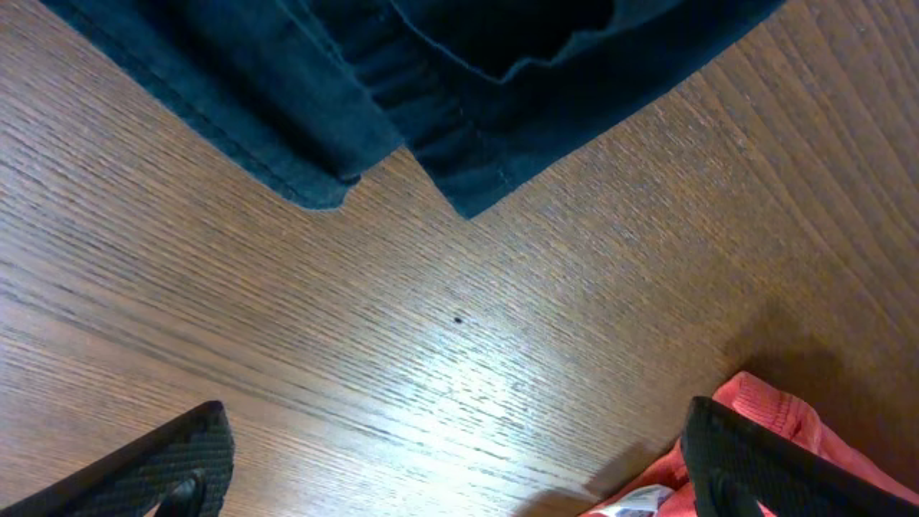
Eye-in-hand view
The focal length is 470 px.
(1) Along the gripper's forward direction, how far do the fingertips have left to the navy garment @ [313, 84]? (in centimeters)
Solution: Approx. 2.5 centimeters.
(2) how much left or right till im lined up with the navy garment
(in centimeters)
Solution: Left by 2.8 centimeters.
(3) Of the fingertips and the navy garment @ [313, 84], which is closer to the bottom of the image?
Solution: The fingertips.
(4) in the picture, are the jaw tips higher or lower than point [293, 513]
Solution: Higher.
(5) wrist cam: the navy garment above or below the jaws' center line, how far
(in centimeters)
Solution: Up by 6.3 centimeters.
